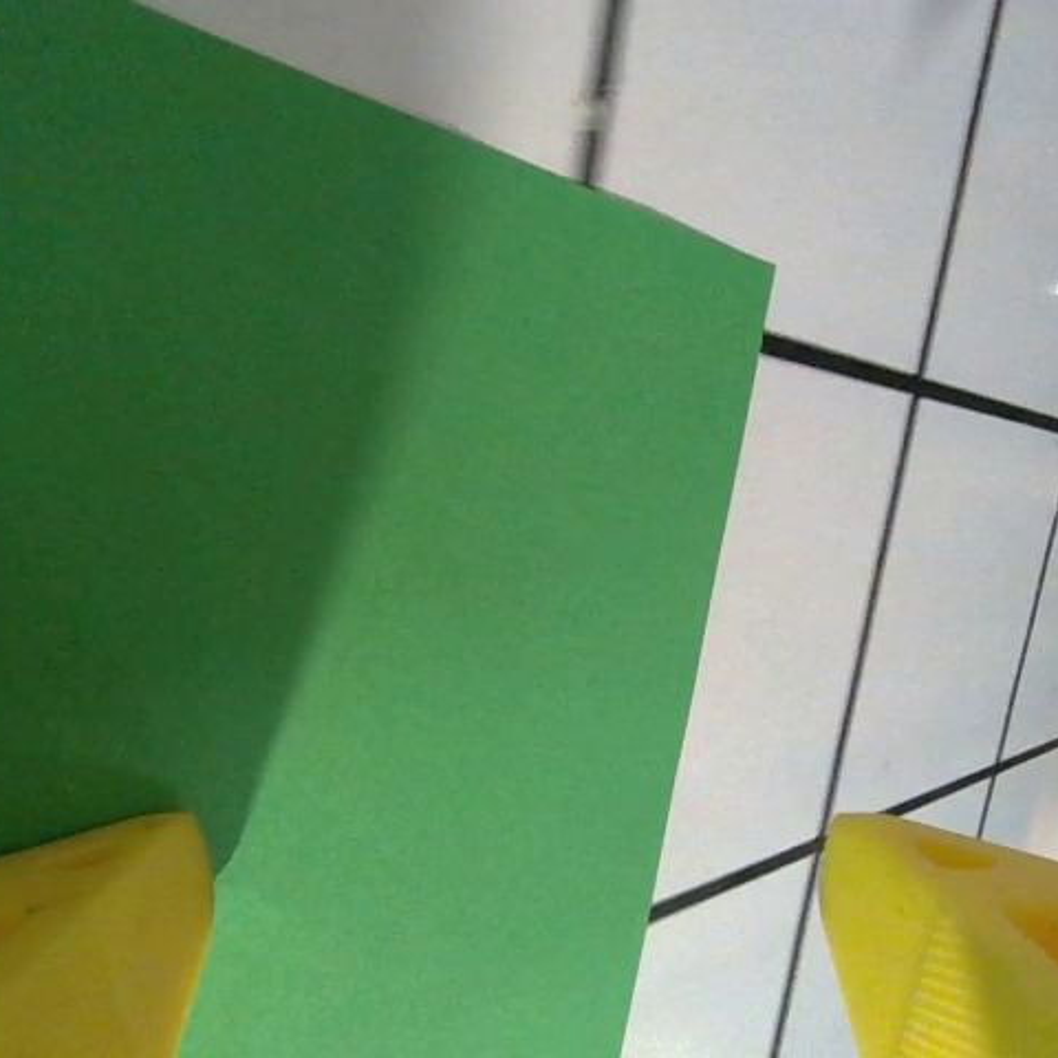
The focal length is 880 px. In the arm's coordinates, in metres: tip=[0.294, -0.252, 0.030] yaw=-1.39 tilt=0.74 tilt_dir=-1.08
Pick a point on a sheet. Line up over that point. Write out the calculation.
Sheet: at (278, 508)
Where the gripper would land: (404, 781)
Gap right in the picture ~ -0.015 m
Gap up in the picture ~ 0.037 m
Picture right, in the arm's axes = (cos(yaw), sin(yaw)) = (cos(-1.39), sin(-1.39)) = (0.180, -0.984)
Picture up, in the arm's axes = (-sin(yaw), cos(yaw)) = (0.984, 0.180)
Move = gap right * picture right + gap up * picture up = -0.015 * (0.180, -0.984) + 0.037 * (0.984, 0.180) = (0.034, 0.021) m
New position = tip + move = (0.294, -0.252) + (0.034, 0.021) = (0.328, -0.231) m
Distance to move = sqrt(0.034**2 + 0.021**2) = 0.040 m
Lined up before moving (within 0.02 m)? 0.040 >= 0.02, so no
